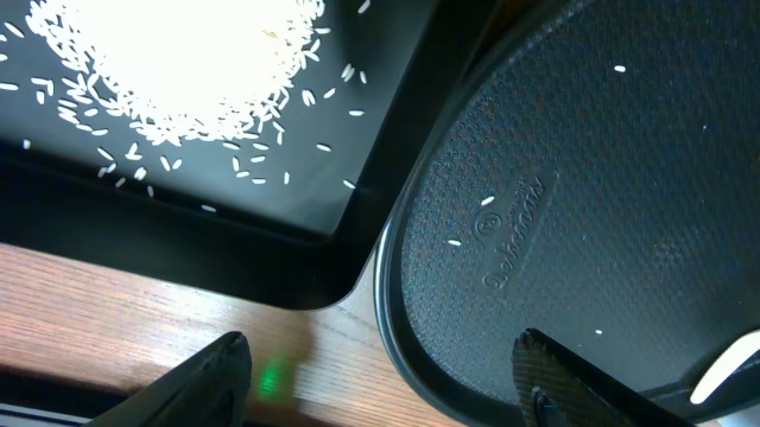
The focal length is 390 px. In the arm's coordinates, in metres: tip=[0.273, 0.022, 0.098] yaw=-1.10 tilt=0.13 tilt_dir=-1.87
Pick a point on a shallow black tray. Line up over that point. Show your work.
Shallow black tray: at (276, 250)
Where the gripper would land: (361, 169)
Gap right in the image ≈ -0.046 m
Gap up in the image ≈ -0.044 m
Image right, in the arm's axes = (cos(yaw), sin(yaw)) = (cos(-1.10), sin(-1.10)) = (0.454, -0.891)
Image up, in the arm's axes = (-sin(yaw), cos(yaw)) = (0.891, 0.454)
Move = gap right × image right + gap up × image up = -0.046 × (0.454, -0.891) + (-0.044) × (0.891, 0.454) = (-0.060, 0.021) m
Goal = tip + move = (0.273, 0.022) + (-0.060, 0.021) = (0.213, 0.043) m
Distance to move = √((-0.060)² + 0.021²) = 0.064 m
Lined up before moving (within 0.02 m)? 0.064 ≥ 0.02, so no
